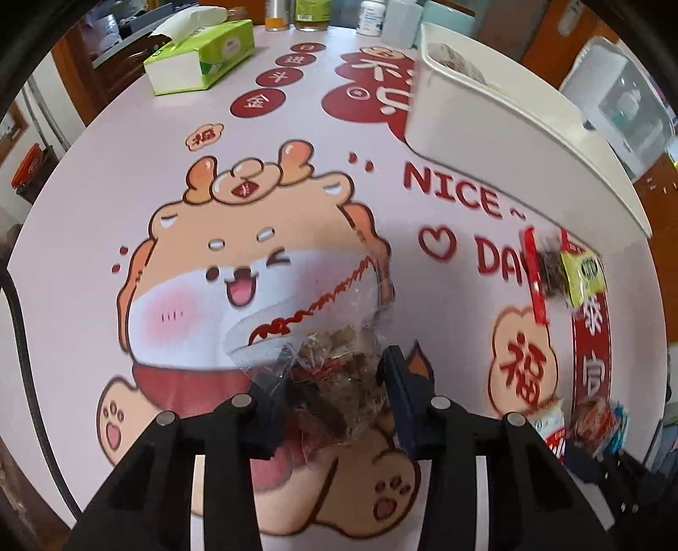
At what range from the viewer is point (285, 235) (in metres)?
0.16

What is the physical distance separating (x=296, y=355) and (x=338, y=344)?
0.056 feet

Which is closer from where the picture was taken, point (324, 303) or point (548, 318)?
point (324, 303)

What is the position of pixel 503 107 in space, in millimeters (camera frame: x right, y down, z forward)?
(110, -119, 115)

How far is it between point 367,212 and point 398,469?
0.16m

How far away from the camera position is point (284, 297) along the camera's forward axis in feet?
0.47

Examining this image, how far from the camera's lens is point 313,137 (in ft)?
0.62

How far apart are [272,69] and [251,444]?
0.37 meters

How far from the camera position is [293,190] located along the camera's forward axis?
0.17 m

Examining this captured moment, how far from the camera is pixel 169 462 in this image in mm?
46

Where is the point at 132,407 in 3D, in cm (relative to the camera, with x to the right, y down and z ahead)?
(-12.4, 7.3, 10.9)

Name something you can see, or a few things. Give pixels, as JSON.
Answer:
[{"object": "green tissue box", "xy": [203, 55]}]

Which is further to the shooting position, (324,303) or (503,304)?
(503,304)

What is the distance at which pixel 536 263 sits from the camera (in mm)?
158

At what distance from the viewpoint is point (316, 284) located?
0.483 ft

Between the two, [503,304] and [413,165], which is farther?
[413,165]

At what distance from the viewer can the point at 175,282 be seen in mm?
138

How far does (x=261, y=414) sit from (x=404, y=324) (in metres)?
0.10
